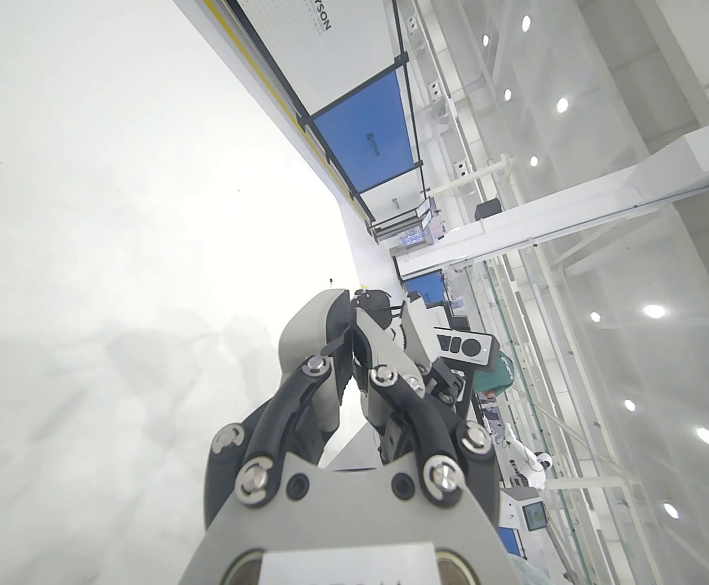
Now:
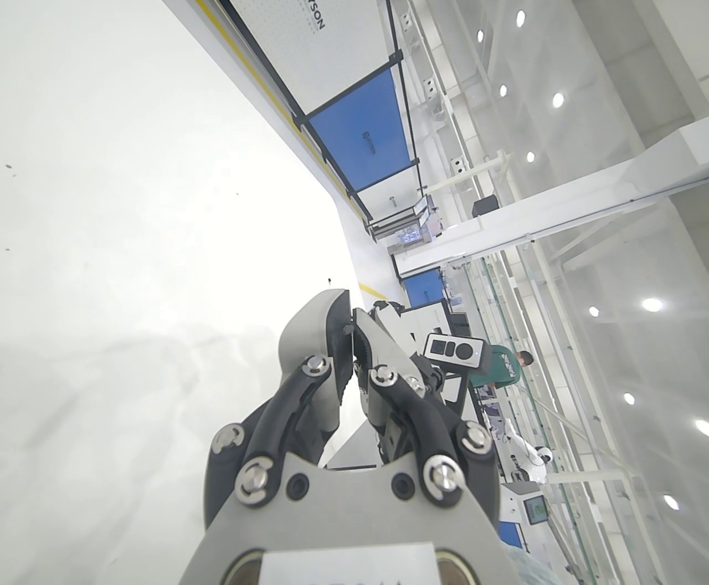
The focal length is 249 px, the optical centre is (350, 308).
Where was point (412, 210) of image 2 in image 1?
[415, 212]
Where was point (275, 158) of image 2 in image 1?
[279, 156]
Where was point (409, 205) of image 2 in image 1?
[411, 207]
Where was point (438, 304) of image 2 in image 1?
[440, 307]
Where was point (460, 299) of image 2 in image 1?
[461, 302]
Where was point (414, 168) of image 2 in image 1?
[417, 170]
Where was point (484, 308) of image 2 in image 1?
[485, 312]
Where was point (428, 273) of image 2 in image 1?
[430, 276]
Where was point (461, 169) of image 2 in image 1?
[464, 172]
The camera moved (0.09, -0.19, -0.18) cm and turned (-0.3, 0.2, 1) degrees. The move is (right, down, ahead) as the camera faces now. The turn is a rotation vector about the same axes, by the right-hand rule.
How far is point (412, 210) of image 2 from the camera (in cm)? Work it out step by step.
Same point in image 1: (415, 212)
Lens distortion: small
With the camera's turn undone = (415, 212) rotated by (0.3, -0.2, -1) degrees = (413, 209)
Shift in x = 413 − 412 = 1 px, too small to triangulate
Depth ≈ 368.5 cm
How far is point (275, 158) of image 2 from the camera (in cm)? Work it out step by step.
Same point in image 1: (279, 156)
Lens distortion: small
With the camera's turn undone = (279, 156) rotated by (0.3, -0.2, -1) degrees = (275, 155)
Shift in y = 155 − 158 = -3 px, too small to triangulate
Depth ≈ 44.6 cm
